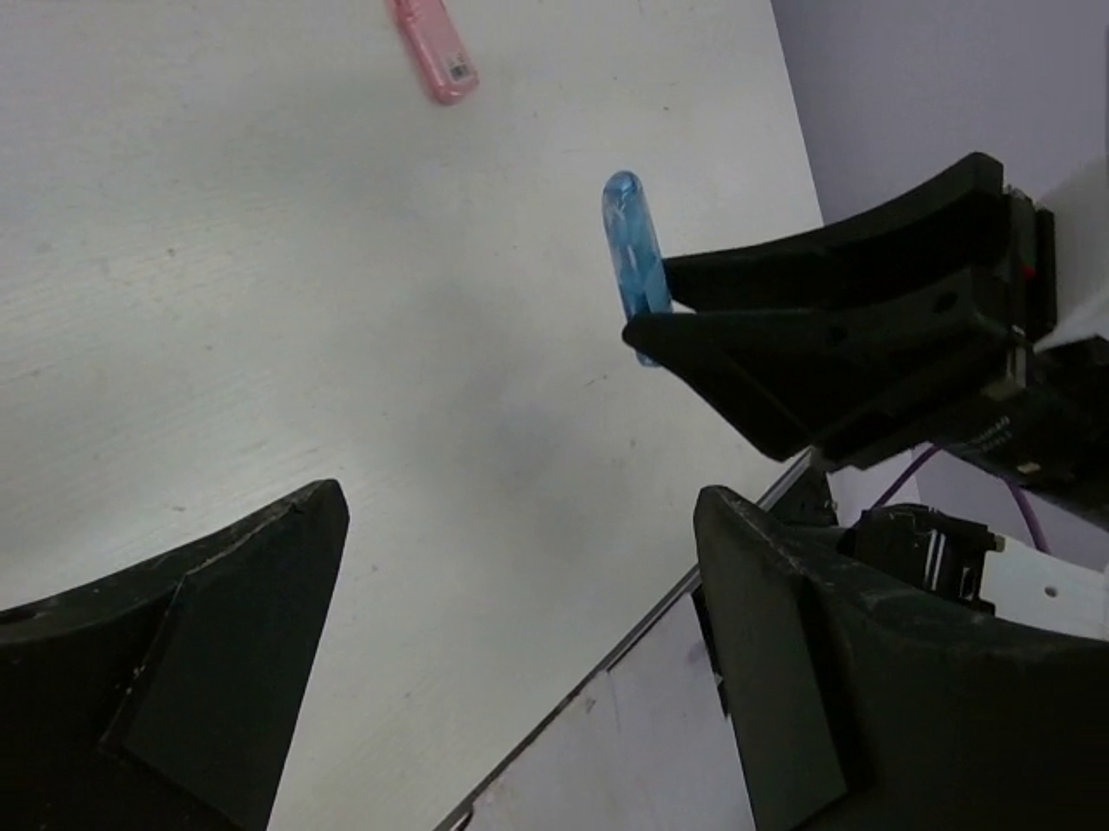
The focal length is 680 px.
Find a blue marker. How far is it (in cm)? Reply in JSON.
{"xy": [629, 229], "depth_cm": 24.5}
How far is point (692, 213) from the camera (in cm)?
48.8
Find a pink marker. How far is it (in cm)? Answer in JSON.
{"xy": [434, 38], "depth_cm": 33.0}
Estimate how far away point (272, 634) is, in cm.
11.3
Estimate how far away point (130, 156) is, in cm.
25.3
